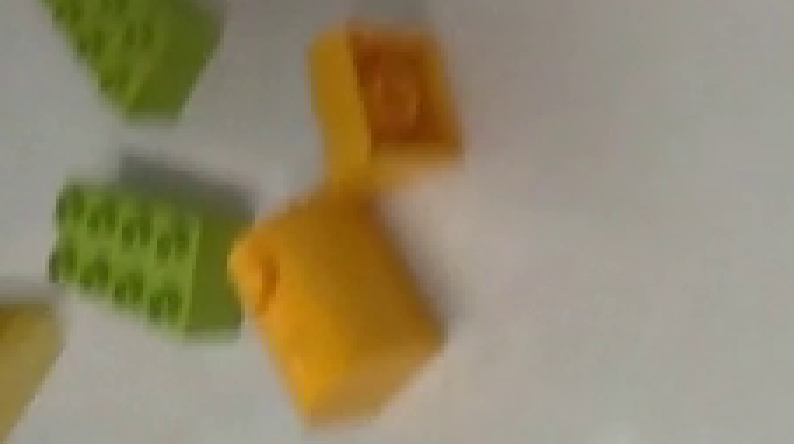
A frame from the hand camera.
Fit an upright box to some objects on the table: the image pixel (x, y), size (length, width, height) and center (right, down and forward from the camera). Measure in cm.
orange toy block: [386, 110]; [3.5, 1.6, 3.0]; [-0.2, -2.5, 31.2] cm
orange toy block: [334, 298]; [4.9, 2.6, 3.3]; [-1.1, 1.8, 32.0] cm

